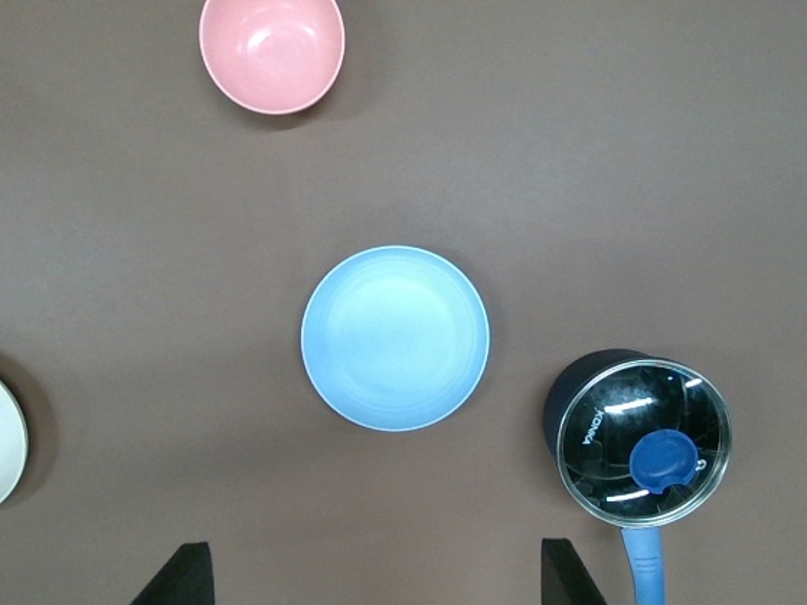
**Find the true width of the blue plate. (in millimetres)**
201

**distance camera the blue plate
(in millimetres)**
610

